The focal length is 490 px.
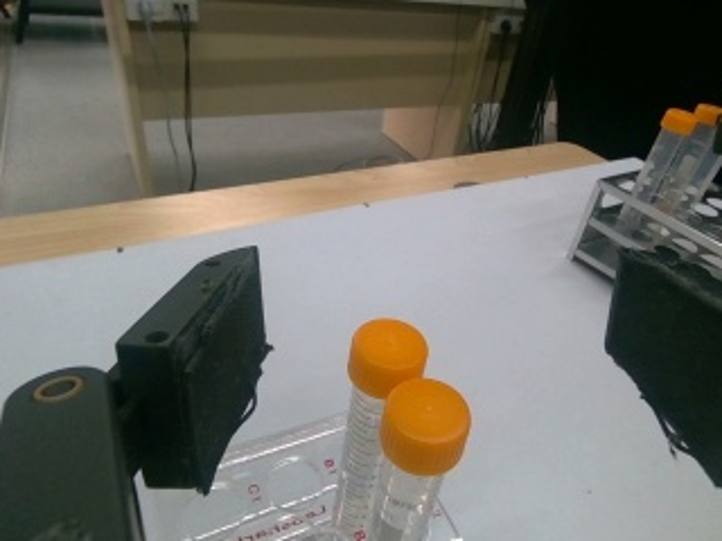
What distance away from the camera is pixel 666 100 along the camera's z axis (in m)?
1.125

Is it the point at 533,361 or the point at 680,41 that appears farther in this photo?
the point at 680,41

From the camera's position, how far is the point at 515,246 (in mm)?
406

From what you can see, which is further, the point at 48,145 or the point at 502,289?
the point at 48,145

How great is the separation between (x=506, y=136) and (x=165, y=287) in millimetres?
1421

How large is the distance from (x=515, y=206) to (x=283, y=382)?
11.80 inches

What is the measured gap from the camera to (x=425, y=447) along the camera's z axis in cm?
10.7

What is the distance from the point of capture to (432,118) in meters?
1.890

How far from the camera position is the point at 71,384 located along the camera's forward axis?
0.063m

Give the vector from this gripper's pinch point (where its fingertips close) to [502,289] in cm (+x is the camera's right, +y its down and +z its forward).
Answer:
(8.9, 1.2, 24.6)

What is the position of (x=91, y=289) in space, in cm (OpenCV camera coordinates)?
(-16.9, 1.2, 31.5)

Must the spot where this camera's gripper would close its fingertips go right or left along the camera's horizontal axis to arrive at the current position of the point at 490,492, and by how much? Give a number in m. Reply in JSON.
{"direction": "right", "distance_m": 0.046}

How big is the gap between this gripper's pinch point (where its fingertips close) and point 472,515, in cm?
15.7

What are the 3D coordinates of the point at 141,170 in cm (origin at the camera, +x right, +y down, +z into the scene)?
(-67.7, -31.0, 154.3)

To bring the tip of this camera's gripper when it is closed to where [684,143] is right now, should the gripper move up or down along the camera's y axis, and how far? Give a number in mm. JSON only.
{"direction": "up", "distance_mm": 94}

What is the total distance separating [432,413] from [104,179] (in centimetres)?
200.3

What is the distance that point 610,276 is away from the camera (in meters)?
0.384

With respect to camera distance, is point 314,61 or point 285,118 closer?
point 314,61

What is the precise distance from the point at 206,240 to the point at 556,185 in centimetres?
36.1

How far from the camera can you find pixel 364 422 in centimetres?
13.8

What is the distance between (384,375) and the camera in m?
0.125

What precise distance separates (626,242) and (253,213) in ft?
1.012

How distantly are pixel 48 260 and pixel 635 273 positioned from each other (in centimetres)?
35.7

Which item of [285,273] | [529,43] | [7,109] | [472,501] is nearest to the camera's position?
[472,501]

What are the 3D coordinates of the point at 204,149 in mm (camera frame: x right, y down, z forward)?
(-657, -508, 2093)

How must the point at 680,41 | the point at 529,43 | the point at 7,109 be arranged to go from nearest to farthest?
the point at 680,41
the point at 529,43
the point at 7,109

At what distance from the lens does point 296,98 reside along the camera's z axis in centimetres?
156.1
